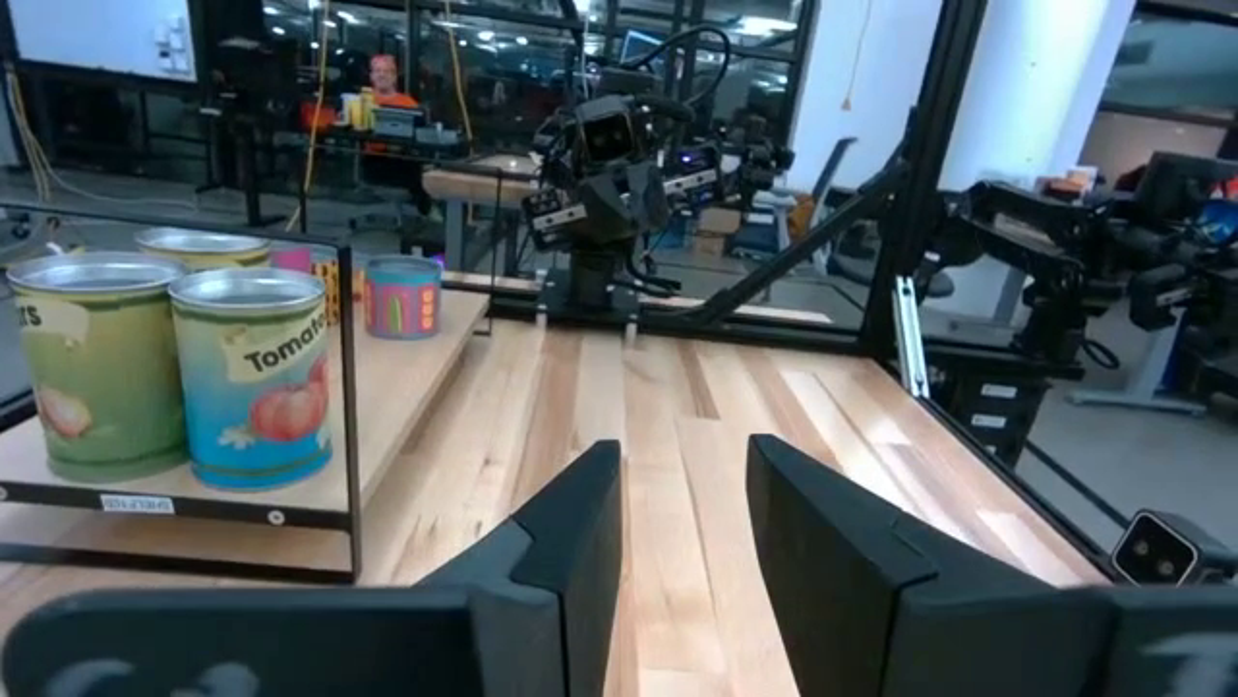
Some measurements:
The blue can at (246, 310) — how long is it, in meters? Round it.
I make the blue can at (246, 310) about 0.11 meters.
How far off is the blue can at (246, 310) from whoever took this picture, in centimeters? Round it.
28 centimeters from the camera.
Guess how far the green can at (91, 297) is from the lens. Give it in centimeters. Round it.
I'd say 28 centimeters.
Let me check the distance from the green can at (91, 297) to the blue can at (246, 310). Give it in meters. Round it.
About 0.07 meters apart.
